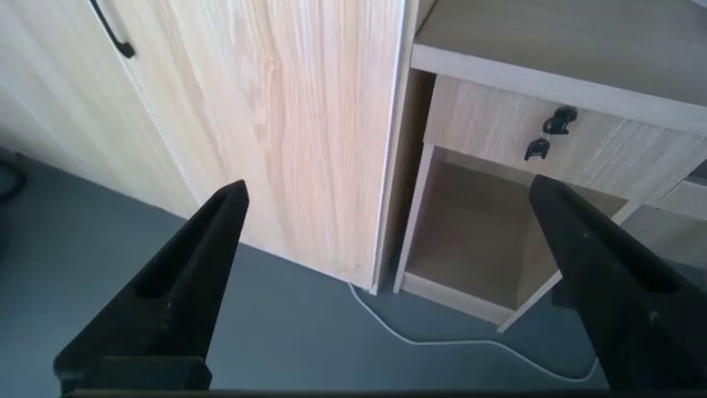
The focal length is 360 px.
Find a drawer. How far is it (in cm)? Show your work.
Pixel: (626, 158)
Edges: (430, 109), (687, 173)
Apparent size = sqrt((687 - 430)^2 + (173 - 109)^2) = 265 px
Real size: about 29.4 cm
Depth = focal length * real size / apparent size = 360 * 29.4 / 265 = 39.9 cm
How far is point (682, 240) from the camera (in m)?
1.081
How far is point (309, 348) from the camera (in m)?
0.871
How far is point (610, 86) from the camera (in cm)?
33.6
